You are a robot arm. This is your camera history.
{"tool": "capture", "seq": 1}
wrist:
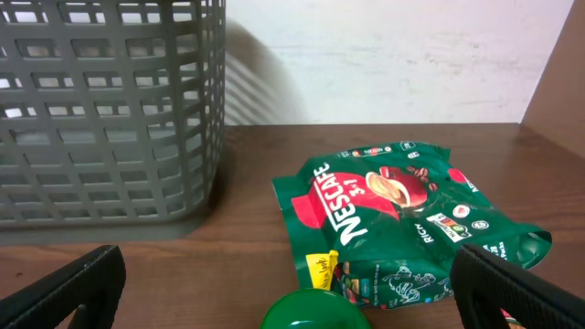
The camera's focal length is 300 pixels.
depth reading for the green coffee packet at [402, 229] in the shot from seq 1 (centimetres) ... 26.6
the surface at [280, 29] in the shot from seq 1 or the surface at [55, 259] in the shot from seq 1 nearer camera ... surface at [55, 259] in the shot from seq 1
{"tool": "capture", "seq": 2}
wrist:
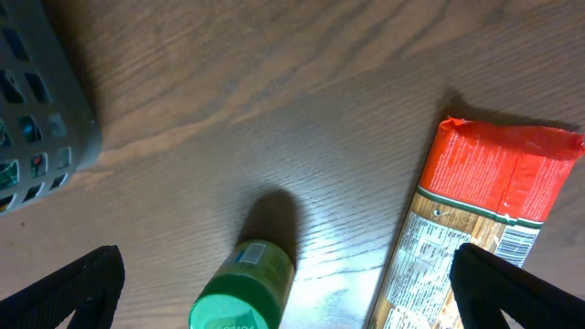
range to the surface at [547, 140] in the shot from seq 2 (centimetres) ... 19.7
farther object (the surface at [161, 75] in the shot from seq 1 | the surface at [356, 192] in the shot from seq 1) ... surface at [356, 192] in the shot from seq 1
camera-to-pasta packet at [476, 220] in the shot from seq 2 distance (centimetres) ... 20.6
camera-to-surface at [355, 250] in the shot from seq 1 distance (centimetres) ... 25.1
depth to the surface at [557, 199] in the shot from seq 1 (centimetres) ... 41.0
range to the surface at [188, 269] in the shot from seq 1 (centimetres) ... 30.1
